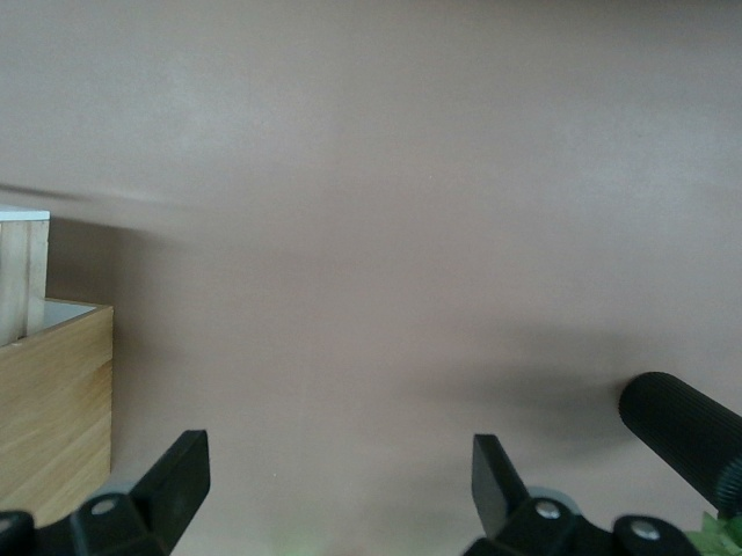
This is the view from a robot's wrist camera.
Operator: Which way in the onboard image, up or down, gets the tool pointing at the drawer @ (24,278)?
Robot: up
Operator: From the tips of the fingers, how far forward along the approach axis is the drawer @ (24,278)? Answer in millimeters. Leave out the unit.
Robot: 291
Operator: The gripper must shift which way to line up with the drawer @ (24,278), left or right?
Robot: left
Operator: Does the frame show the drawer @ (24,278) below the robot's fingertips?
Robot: no
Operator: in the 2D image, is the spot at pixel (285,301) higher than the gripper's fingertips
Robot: yes
